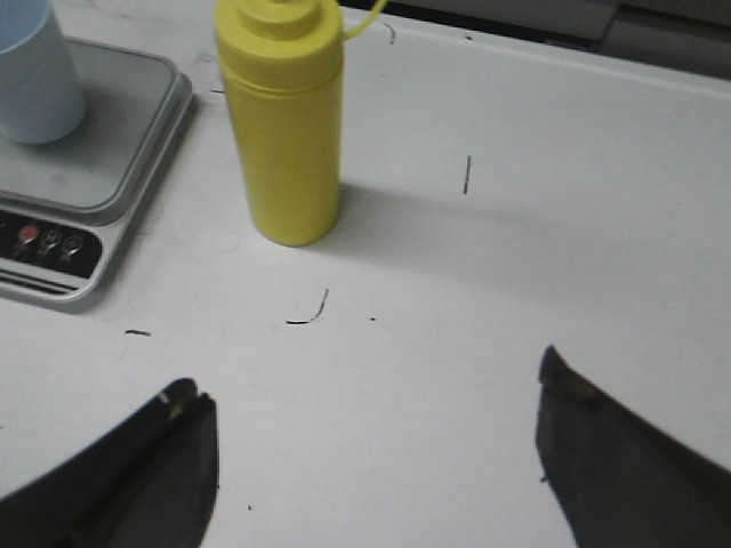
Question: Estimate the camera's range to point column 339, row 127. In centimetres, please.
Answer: 32.0 centimetres

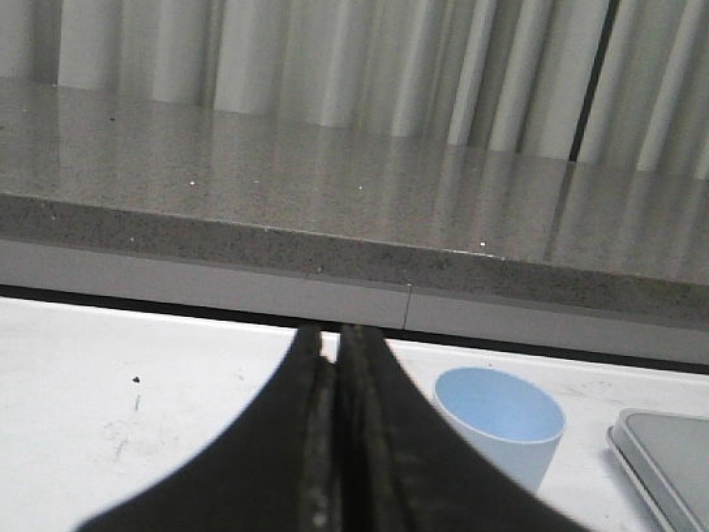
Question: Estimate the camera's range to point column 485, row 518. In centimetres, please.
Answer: 6.6 centimetres

